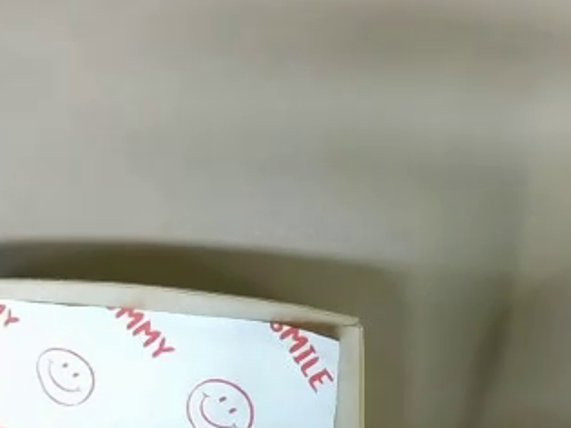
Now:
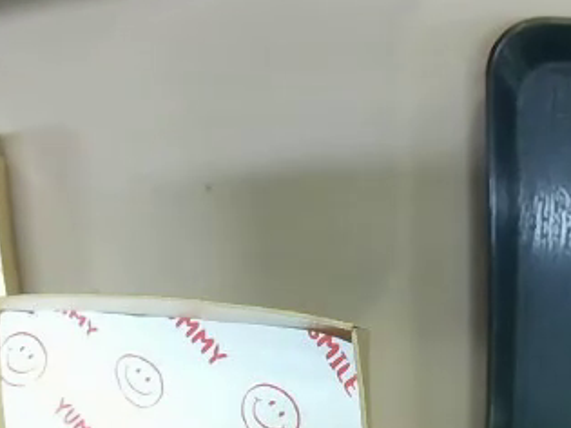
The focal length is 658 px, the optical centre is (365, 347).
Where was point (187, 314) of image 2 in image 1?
moved
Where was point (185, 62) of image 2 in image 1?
[29, 149]
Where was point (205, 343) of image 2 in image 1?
moved
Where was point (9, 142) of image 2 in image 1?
out of view
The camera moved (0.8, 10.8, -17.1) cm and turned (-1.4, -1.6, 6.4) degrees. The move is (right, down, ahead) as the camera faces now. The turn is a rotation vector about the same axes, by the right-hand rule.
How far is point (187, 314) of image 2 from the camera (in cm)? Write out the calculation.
Same point in image 1: it moved, so can't triangulate
Estimated depth ≈ 15.6 cm
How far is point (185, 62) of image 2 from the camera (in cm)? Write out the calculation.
Same point in image 1: (29, 149)
Lens distortion: too large to triangulate
Estimated depth ≈ 32.2 cm
